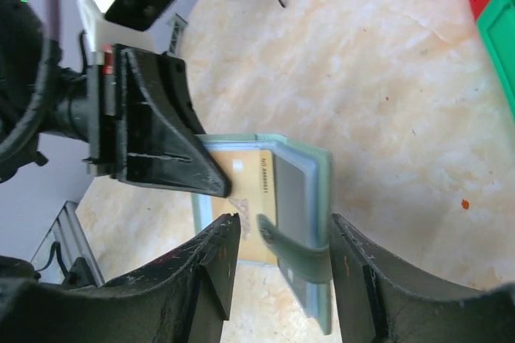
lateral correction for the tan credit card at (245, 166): Left
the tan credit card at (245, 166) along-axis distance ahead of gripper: 75 millimetres
